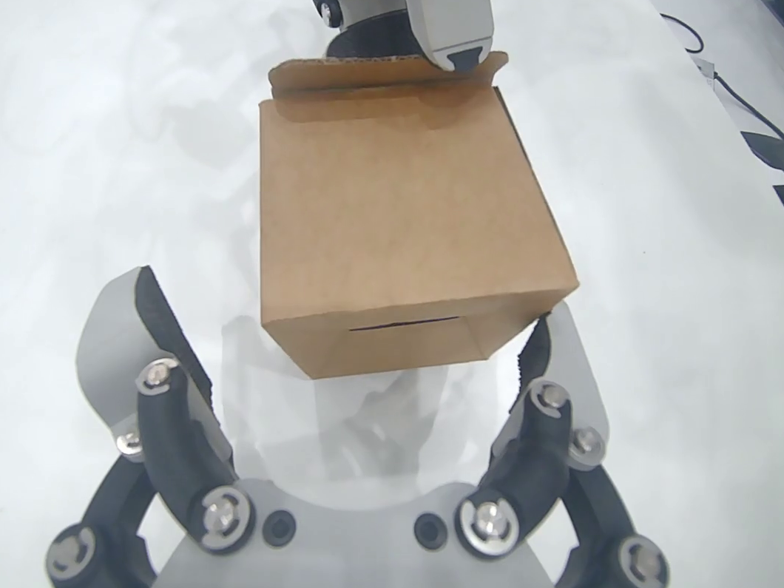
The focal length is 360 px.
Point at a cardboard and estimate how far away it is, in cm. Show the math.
Position in the image: (410, 240)
Endpoints: (260, 221), (548, 208)
Apparent size = √((548 - 260)² + (221 - 208)²) = 288 px
Physical size ≈ 7.7 cm
Depth = focal length × physical size / apparent size = 360 × 7.7 / 288 = 9.6 cm
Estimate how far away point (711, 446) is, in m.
0.156
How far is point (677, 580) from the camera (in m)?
0.135
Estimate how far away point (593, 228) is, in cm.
19.8
